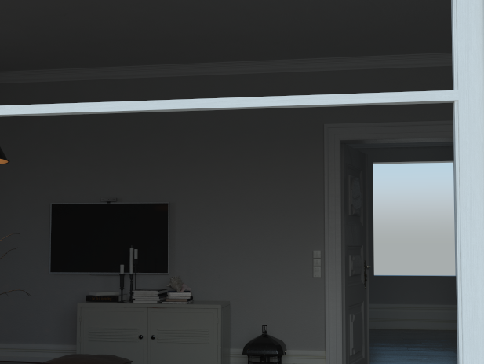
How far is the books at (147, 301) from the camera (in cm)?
554.6
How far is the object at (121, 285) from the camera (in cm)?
551.3
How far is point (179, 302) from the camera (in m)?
5.499
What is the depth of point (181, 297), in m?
5.503
